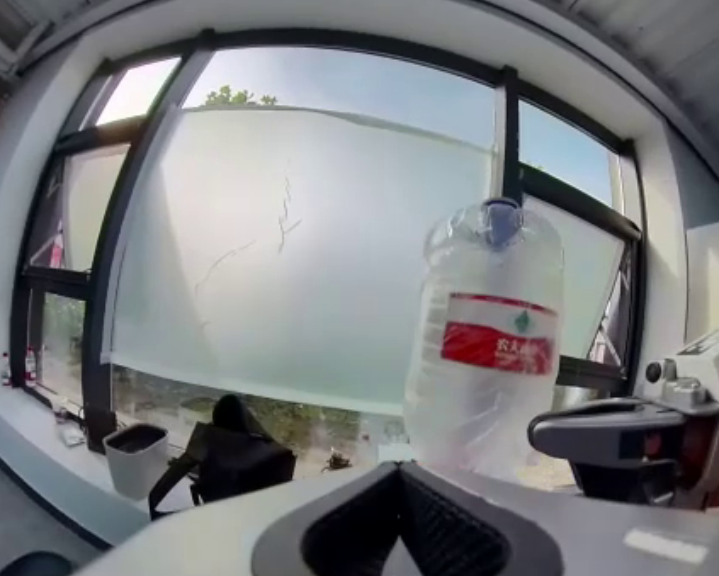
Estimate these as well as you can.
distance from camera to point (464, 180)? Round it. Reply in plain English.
108 cm, roughly.

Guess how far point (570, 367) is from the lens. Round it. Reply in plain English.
That's 86 cm.

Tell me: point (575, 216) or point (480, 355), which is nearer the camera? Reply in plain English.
Point (480, 355) is in front.

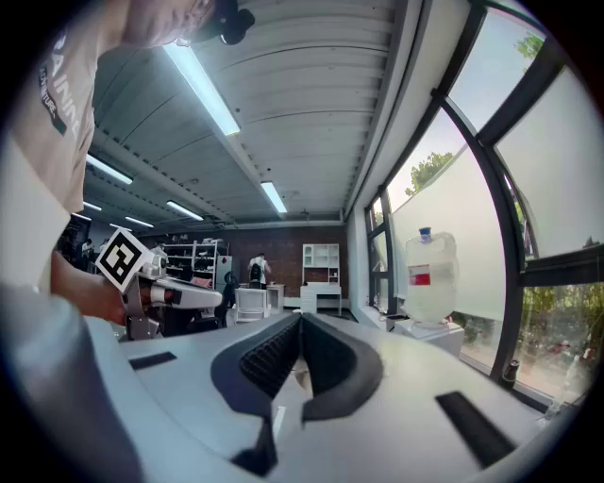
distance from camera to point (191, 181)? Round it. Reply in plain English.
248 cm, roughly.

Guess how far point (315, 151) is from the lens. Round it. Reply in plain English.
That's 199 cm.

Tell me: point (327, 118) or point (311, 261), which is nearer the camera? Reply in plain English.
Point (327, 118) is in front.

